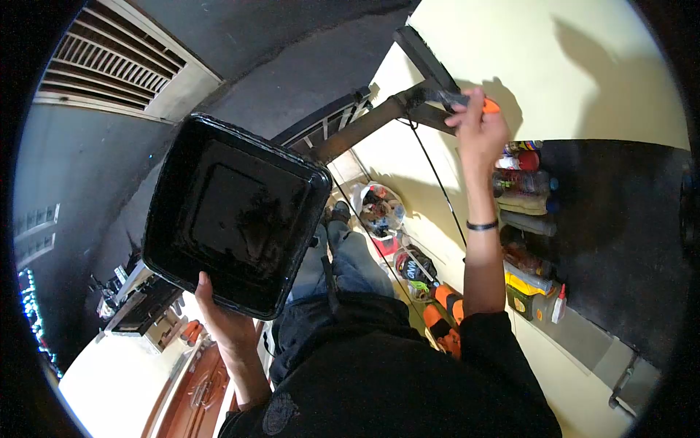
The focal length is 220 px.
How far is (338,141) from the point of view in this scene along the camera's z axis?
380mm

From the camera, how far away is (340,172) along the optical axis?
7.201 ft

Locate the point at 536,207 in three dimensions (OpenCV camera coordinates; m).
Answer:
(0.520, -0.024, 0.492)

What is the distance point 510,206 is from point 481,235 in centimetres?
41.6

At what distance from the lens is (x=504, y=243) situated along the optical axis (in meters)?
0.655

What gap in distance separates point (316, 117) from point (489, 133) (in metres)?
0.651

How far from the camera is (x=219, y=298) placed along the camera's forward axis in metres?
0.219

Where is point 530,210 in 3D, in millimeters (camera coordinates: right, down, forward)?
(520, -16, 525)

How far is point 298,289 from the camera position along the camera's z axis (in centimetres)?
55.3

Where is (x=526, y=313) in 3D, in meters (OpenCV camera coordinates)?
(0.674, 0.389, 0.638)

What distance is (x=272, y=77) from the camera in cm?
176.6

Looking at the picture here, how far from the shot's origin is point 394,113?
40.3cm

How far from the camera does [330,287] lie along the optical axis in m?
0.517

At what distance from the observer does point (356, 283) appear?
0.557m
